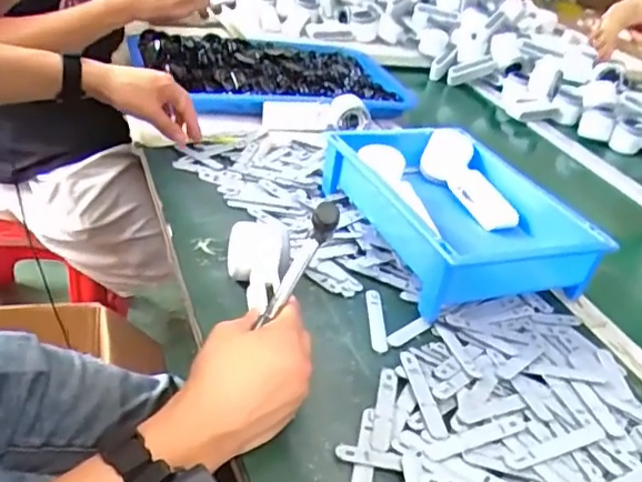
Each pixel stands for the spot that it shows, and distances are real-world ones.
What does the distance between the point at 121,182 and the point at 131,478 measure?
86.8cm

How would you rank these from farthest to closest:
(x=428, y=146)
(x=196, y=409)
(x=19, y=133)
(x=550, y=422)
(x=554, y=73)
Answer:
(x=554, y=73) > (x=19, y=133) > (x=428, y=146) > (x=550, y=422) > (x=196, y=409)

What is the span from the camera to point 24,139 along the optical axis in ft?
3.462

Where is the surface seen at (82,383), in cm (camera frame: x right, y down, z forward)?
(-28.7, 17.2, 76.6)

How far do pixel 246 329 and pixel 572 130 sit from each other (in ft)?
3.468

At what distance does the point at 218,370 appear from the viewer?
0.455 metres

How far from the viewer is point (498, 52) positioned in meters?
1.480

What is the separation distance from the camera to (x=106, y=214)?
1166 mm

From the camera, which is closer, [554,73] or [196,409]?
[196,409]

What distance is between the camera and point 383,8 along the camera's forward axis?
1.594 meters

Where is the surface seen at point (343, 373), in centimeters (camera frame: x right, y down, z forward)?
(2.0, 11.8, 56.3)

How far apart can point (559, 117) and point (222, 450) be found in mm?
1132

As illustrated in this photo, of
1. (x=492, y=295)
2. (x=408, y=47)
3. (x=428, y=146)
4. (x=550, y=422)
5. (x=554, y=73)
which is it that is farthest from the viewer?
(x=408, y=47)

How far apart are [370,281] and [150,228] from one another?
2.183 ft

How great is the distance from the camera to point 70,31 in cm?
98.8

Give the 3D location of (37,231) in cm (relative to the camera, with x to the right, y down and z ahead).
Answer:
(-52.9, -1.8, 118.2)

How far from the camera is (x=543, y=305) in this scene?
2.313 feet

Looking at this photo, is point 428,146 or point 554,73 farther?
point 554,73

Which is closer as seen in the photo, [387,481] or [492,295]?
[387,481]

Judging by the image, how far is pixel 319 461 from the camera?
0.475m

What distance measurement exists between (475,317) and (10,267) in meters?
1.383

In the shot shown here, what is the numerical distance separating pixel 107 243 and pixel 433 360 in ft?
2.679

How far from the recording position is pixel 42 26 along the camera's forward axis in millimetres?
973
